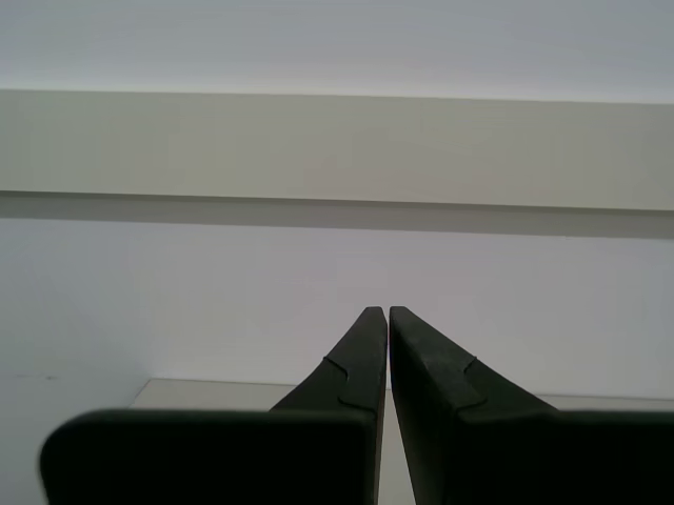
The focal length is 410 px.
If I'm looking through this camera, how far away is pixel (567, 296)?
56.4 cm
Does pixel (295, 352) appear closer to the camera than pixel (154, 85) in this picture? Return a boolean.
False
Depth to pixel (199, 372), please.
60.7 cm
Q: distance between pixel (295, 352) and pixel (567, 296)?
38.5 cm
Report the depth value at pixel (250, 137).
46.2 cm
How far is pixel (199, 372) from pixel (175, 259)?
17.7 cm
Does pixel (175, 259) or pixel (549, 63) sit farther from the camera?
Pixel (175, 259)
